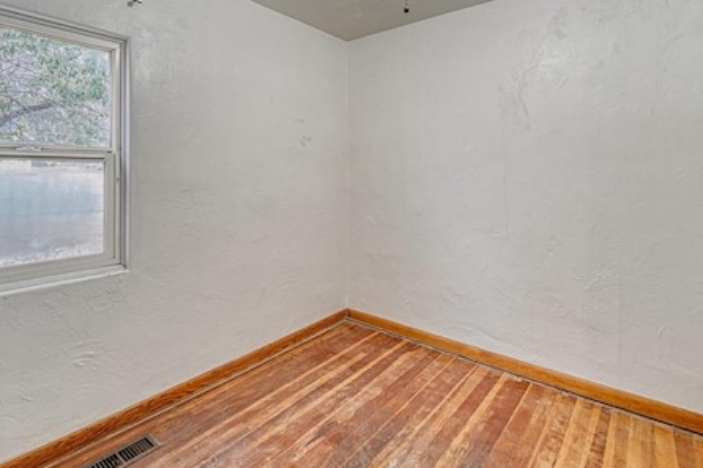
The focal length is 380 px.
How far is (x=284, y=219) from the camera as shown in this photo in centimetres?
284

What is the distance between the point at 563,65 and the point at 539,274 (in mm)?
1286

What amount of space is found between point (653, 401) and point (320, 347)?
2.06 m

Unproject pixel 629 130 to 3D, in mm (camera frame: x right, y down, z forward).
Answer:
(1535, -577, 1910)

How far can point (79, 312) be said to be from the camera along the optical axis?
6.34ft

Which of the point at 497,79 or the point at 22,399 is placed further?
the point at 497,79

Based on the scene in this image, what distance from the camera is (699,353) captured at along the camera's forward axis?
6.08 ft

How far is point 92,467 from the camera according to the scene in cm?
186

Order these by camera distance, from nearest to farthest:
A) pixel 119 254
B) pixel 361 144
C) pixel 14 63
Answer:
pixel 14 63, pixel 119 254, pixel 361 144

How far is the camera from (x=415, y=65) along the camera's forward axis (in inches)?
107

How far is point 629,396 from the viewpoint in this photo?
2065 millimetres

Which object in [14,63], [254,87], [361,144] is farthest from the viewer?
[361,144]

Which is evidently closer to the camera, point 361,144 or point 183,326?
point 183,326

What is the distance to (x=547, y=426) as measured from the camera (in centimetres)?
199

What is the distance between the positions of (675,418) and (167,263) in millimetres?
2829

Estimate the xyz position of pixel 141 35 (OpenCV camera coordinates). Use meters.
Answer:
(-1.10, -1.06, 1.98)

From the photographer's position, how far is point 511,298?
8.06ft

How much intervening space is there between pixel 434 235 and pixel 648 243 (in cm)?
131

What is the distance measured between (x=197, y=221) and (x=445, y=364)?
1866 mm

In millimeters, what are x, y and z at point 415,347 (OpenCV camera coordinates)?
(499, 830, 2898)

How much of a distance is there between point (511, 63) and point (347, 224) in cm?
182

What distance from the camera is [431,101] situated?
2676 mm

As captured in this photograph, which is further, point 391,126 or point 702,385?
point 391,126
